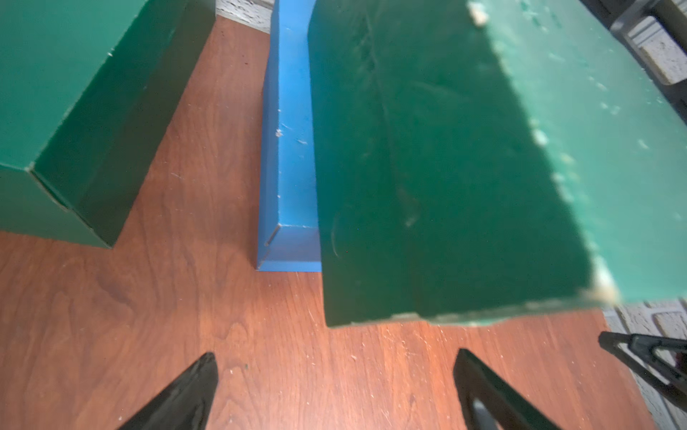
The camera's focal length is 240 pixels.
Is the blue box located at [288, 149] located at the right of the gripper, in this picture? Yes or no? no
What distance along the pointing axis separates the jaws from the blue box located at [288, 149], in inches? It's 4.3 in.
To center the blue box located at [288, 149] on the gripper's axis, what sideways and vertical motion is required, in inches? You'd move 1.4 in to the left and 2.1 in up.
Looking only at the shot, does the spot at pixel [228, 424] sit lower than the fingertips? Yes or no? Yes.
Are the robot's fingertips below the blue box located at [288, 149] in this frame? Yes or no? Yes.
